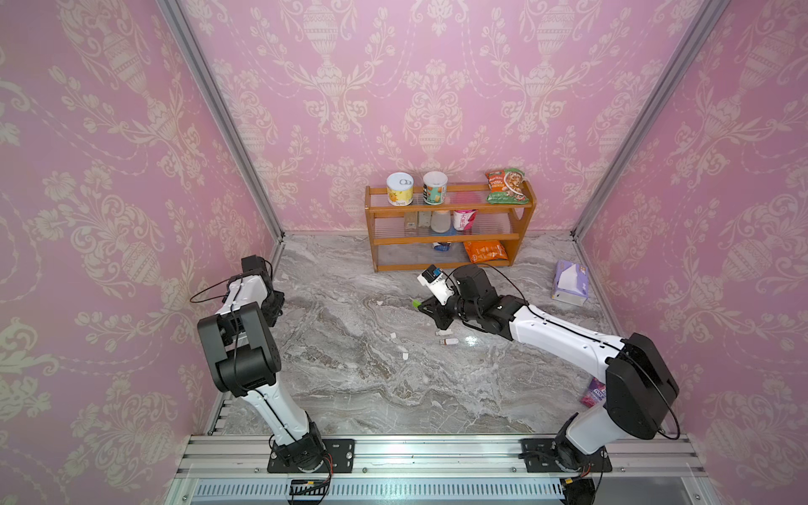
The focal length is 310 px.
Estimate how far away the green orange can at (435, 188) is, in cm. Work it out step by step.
Physical span ~ 9.6 cm
Opposite edges: (435, 170), (435, 205)
Apparent span = 205 - 170 = 35 px
Distance from the camera = focal length * physical span / apparent span = 310 * 9.6 / 35 = 85.0 cm
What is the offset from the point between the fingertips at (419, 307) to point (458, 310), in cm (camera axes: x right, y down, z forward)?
8.6, -1.0, -11.7
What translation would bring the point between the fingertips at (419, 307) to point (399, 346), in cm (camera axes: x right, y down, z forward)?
-5.6, 13.4, 10.9
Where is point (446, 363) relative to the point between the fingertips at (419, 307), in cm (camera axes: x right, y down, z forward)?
8.1, 17.2, 7.7
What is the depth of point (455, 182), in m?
1.075
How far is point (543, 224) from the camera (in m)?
1.243
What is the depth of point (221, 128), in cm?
89.8
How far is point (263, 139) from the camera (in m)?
0.965
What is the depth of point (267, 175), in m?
1.064
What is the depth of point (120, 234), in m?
0.602
